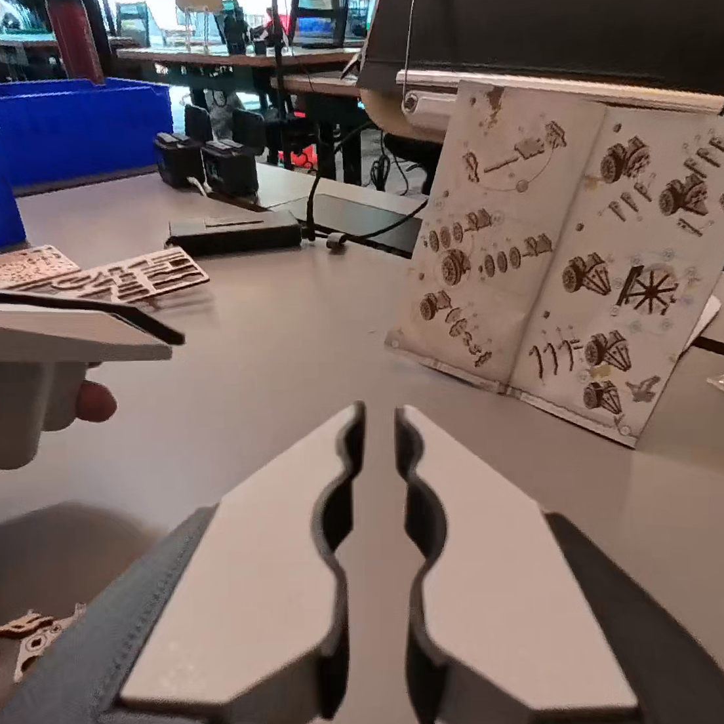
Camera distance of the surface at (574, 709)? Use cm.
5.6 cm
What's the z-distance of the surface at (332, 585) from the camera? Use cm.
7.5 cm
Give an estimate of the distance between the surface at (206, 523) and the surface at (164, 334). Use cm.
16.5 cm
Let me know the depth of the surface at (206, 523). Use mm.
89 mm
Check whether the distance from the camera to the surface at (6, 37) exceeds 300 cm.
Yep
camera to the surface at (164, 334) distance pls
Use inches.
9.4 in
